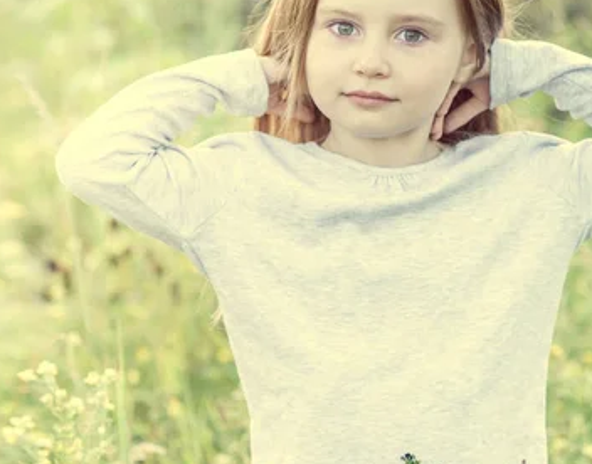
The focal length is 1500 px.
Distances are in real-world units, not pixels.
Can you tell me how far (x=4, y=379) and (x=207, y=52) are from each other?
1509 mm

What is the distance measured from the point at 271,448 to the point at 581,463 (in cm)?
84

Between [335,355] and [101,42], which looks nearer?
[335,355]

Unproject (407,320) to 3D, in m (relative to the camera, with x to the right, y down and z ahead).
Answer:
(0.15, 0.12, 2.07)

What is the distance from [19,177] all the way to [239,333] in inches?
101

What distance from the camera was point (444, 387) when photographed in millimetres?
2050

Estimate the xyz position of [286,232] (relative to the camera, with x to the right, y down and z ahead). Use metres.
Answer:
(-0.01, 0.00, 2.09)

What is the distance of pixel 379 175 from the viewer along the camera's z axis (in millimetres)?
2118

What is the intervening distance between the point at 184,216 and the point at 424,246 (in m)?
0.34

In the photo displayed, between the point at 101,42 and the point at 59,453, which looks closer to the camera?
the point at 59,453

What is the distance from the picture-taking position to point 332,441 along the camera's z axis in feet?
6.74

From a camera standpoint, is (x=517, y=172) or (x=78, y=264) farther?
(x=78, y=264)

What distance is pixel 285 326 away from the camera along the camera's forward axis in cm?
207

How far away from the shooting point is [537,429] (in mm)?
2139

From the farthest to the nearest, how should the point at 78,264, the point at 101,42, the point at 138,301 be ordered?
the point at 101,42 > the point at 138,301 > the point at 78,264

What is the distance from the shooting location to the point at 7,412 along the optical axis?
306cm

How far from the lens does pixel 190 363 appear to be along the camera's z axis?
129 inches

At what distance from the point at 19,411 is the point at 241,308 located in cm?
125

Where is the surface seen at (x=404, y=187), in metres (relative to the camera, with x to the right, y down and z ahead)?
(0.15, -0.06, 2.12)

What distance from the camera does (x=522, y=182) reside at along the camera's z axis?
2137 mm

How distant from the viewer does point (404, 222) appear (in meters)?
2.10

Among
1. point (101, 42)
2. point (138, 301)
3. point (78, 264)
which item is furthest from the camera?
point (101, 42)

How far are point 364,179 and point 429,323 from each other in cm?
23
